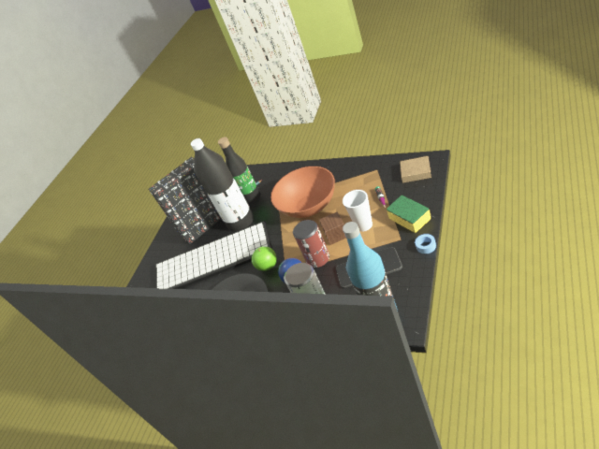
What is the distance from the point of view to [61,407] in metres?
2.181

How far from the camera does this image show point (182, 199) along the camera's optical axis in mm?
1564

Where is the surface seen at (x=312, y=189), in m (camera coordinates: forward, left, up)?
(1.626, -0.038, 0.107)

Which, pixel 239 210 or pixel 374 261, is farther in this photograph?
pixel 239 210

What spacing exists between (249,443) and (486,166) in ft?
5.067

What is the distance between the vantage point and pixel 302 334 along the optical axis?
3.273ft

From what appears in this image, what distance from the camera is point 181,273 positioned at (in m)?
1.544

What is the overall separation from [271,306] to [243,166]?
741 millimetres

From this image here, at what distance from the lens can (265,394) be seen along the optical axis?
126.4cm

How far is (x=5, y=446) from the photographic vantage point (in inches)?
83.95

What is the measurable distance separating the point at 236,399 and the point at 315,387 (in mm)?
278

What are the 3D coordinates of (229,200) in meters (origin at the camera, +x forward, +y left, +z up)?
(1.535, 0.200, 0.068)

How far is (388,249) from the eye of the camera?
1.370 m

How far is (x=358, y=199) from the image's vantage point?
143.7cm

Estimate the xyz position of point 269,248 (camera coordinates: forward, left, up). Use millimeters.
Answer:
(1446, 82, -64)

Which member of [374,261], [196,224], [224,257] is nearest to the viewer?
[374,261]

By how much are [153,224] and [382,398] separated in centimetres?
201.0

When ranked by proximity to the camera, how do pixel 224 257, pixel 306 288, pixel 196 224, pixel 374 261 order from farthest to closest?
1. pixel 196 224
2. pixel 224 257
3. pixel 306 288
4. pixel 374 261

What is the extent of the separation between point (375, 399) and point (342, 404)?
9.7 cm

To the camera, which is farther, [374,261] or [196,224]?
[196,224]

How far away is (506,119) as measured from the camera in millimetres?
2545

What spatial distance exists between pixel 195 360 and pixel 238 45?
199.9cm
